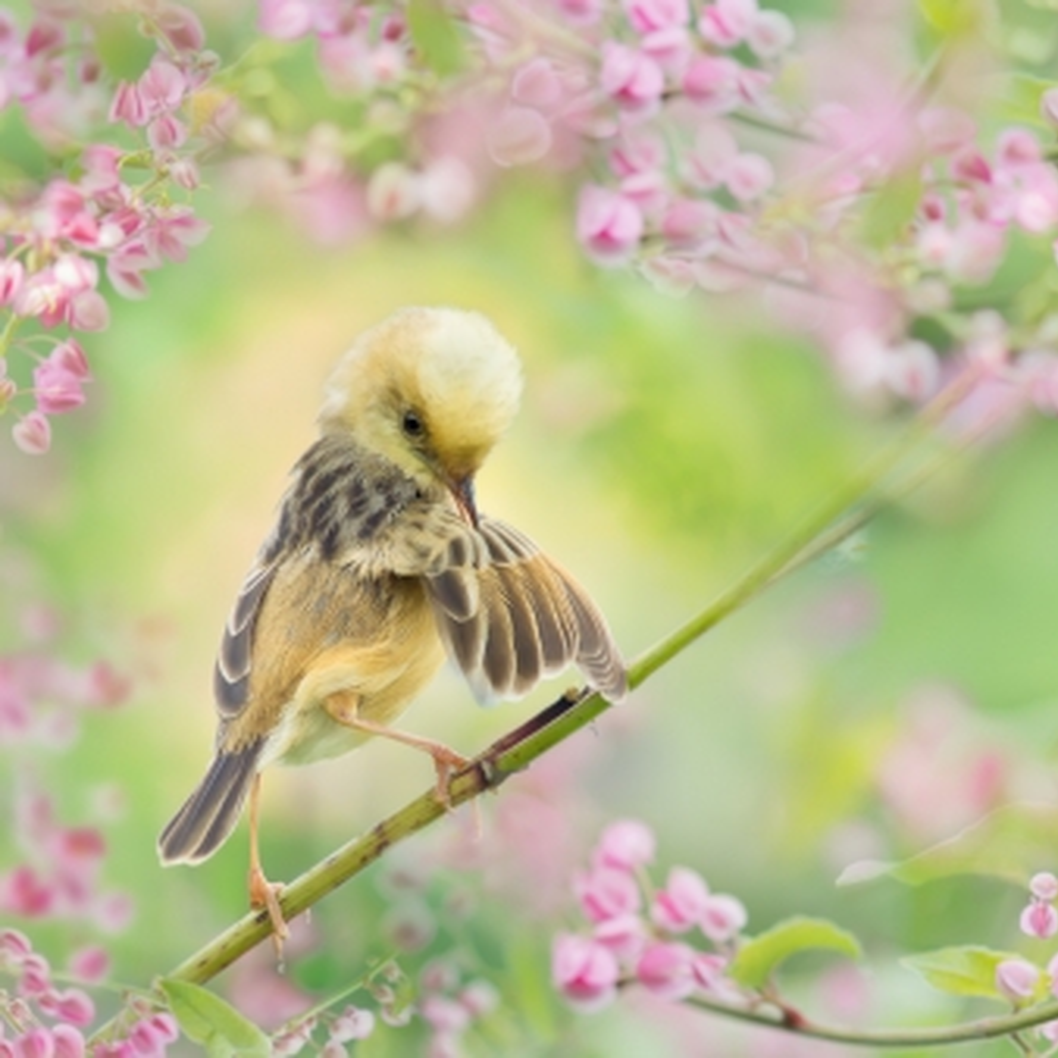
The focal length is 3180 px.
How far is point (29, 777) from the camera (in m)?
0.53
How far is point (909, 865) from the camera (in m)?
0.52
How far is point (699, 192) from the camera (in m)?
0.51
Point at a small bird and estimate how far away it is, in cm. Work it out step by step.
Pixel: (383, 583)
Edge pixels: (251, 903), (502, 339)
Size in pixels = sqrt((502 - 251)^2 + (903 - 339)^2) = 617 px
Actual size: about 9.6 cm
Distance = focal length * actual size / size in pixels = 3180 * 9.6 / 617 = 49.5 cm
